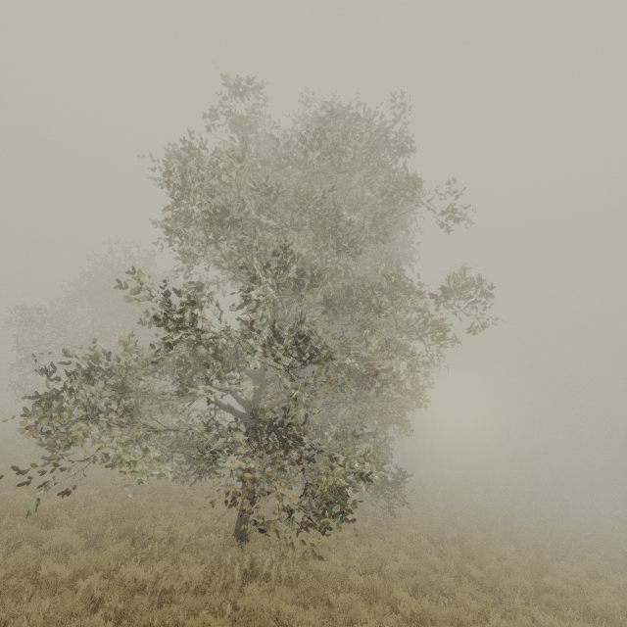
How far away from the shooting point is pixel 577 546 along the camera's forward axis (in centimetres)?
1645

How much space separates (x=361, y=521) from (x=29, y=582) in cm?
1243

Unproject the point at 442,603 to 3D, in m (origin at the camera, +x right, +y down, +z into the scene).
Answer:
(3.05, 6.87, 7.41)

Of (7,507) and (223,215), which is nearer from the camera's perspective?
(223,215)

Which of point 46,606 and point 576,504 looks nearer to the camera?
point 46,606

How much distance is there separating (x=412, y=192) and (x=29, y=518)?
14310 millimetres

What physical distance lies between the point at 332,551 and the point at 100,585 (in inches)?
272

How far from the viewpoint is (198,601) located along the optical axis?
5855 mm

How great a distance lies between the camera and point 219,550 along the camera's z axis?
855 cm

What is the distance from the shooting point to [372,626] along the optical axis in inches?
225

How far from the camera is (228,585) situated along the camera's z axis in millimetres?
6770

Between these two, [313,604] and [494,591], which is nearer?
[313,604]

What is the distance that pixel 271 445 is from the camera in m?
7.69

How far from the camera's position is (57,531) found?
26.3 feet

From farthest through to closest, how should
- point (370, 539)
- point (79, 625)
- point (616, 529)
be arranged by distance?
point (616, 529), point (370, 539), point (79, 625)

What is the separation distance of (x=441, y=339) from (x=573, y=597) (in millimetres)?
8305

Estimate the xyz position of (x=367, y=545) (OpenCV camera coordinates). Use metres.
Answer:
(2.04, 8.68, 11.74)

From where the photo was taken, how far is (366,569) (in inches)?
341

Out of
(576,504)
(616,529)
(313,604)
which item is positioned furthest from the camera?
(576,504)

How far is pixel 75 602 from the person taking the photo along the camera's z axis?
5.04m
